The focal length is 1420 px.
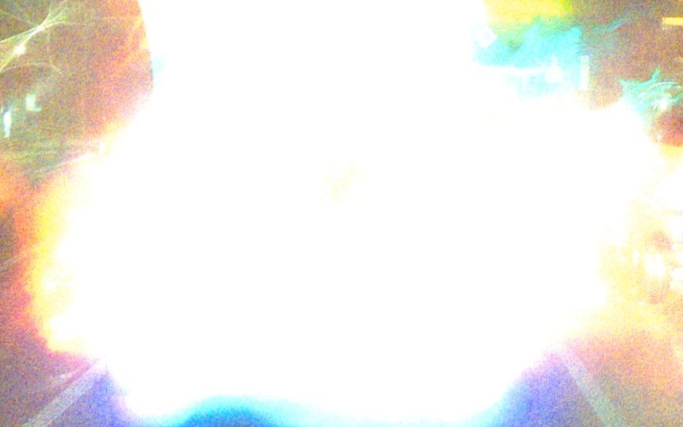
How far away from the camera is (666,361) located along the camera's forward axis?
8.70m

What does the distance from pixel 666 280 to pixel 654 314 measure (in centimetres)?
26

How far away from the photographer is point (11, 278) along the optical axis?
12.6 m

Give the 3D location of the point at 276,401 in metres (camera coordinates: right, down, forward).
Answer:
(-0.24, 0.67, 5.45)

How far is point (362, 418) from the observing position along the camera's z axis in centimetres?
539

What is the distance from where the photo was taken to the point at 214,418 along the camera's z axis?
5418mm

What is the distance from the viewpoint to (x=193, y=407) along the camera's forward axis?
5.55 m

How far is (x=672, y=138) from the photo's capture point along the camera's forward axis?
1066 cm

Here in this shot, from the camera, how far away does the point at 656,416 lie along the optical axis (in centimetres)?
723

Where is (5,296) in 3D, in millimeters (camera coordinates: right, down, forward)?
(-2638, 615, 11376)

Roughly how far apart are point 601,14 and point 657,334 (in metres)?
39.8

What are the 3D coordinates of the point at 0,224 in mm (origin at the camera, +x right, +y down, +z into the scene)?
(-3567, 102, 15105)

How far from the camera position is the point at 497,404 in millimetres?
5466

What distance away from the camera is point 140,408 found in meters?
5.52
